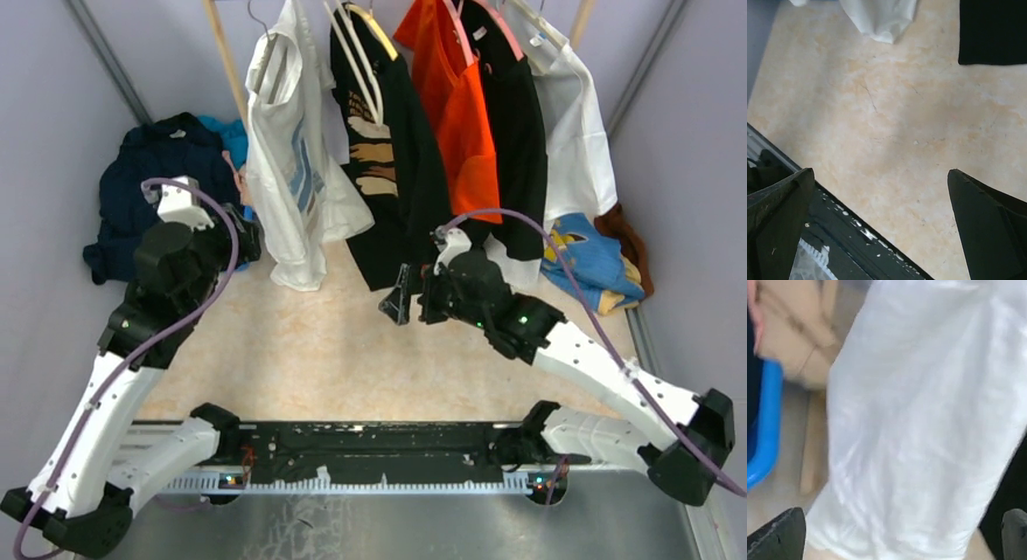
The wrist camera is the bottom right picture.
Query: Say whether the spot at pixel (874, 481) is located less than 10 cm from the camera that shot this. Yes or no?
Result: No.
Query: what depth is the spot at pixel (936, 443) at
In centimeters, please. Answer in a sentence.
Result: The spot at pixel (936, 443) appears at a camera distance of 23.7 cm.
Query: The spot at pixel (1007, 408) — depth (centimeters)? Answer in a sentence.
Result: The spot at pixel (1007, 408) sits 19.6 cm from the camera.
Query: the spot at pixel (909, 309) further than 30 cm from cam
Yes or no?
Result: No.
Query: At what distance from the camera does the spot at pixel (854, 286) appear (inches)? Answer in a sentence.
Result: The camera sees the spot at pixel (854, 286) at a depth of 26.9 in.
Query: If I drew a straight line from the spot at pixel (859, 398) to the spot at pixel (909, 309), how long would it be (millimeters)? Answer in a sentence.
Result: The real-world distance between the spot at pixel (859, 398) and the spot at pixel (909, 309) is approximately 80 mm.
